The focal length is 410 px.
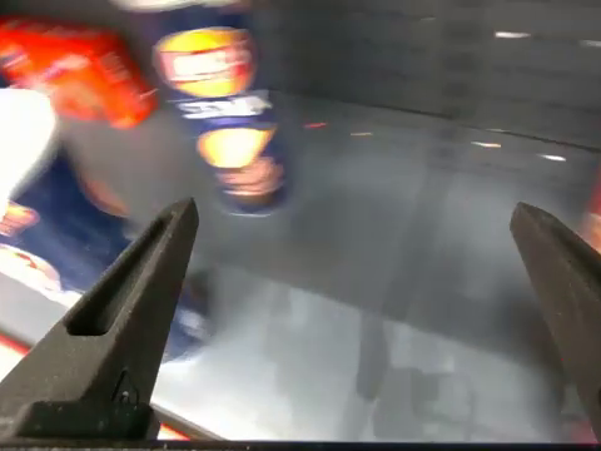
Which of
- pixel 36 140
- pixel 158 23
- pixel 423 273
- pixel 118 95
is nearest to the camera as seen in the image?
pixel 36 140

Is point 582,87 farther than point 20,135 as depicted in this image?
Yes

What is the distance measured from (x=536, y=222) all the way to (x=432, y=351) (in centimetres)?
23.2

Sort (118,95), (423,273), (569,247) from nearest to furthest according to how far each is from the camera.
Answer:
1. (569,247)
2. (423,273)
3. (118,95)

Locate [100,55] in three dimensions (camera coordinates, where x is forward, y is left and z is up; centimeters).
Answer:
(45.2, 21.0, 18.0)

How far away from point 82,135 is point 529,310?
53.7cm

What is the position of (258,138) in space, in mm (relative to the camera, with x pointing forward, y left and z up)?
(344, 34, 72)

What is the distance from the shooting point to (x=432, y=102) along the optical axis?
1.177ft

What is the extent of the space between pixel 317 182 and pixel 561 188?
23.1cm

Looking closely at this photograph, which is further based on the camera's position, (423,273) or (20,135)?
(423,273)

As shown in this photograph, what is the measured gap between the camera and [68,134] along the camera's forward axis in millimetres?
545

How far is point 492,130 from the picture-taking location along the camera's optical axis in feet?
1.174

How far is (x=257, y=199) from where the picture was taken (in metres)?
0.401

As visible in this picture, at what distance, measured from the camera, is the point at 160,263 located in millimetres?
98

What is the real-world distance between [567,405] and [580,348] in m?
0.247

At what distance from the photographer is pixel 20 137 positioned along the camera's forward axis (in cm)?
19.1

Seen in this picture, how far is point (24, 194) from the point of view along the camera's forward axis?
17.9 cm

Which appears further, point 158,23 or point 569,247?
point 158,23

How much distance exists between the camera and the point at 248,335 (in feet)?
1.128

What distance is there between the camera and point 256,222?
412 mm

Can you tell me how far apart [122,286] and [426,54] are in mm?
311

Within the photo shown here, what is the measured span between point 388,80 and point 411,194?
111mm

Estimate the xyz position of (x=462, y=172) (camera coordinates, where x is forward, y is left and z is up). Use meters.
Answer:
(0.405, -0.162, 0.054)
